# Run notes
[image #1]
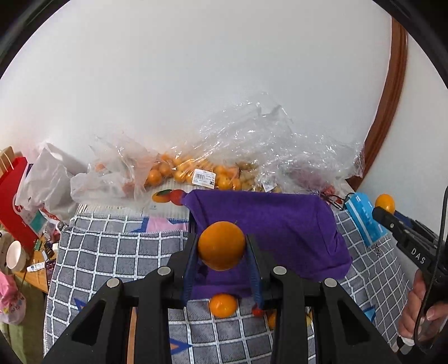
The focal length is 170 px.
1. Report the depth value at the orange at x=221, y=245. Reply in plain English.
The depth is 4.0 in.
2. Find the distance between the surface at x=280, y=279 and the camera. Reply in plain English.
About 2.7 in from the camera.
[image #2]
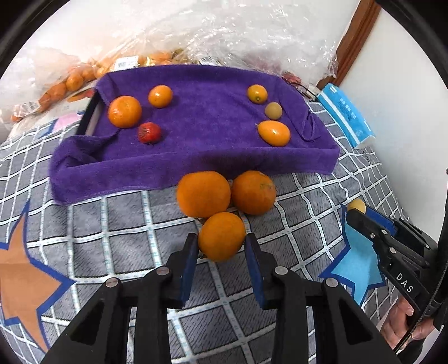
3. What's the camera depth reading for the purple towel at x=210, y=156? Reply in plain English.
I'd say 5.6 in.
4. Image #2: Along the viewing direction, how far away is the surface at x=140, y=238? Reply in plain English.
Around 5.1 in.
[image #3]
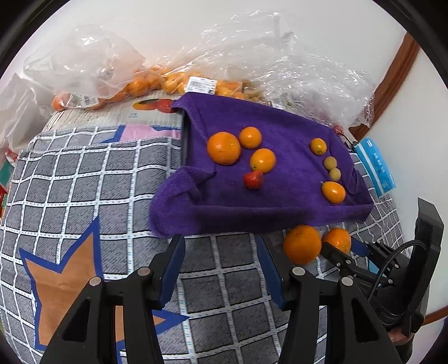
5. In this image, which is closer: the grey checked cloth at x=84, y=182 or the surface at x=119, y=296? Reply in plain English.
It looks like the surface at x=119, y=296 is nearer.
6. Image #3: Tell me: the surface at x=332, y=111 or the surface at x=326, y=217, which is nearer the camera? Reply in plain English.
The surface at x=326, y=217 is closer.
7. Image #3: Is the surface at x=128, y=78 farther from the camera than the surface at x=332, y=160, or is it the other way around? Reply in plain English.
The surface at x=332, y=160 lies farther out.
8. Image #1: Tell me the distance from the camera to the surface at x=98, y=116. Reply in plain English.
The surface at x=98, y=116 sits about 13.5 in away.
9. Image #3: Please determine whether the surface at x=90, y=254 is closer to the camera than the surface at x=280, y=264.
no
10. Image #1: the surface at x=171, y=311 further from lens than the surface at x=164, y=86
no
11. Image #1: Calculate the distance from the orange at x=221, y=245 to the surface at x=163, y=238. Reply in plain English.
Roughly 9.2 in.
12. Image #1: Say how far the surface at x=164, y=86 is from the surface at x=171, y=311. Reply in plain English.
Around 17.7 in, point to point.
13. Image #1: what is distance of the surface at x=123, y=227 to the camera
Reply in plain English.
Approximately 11.8 in.
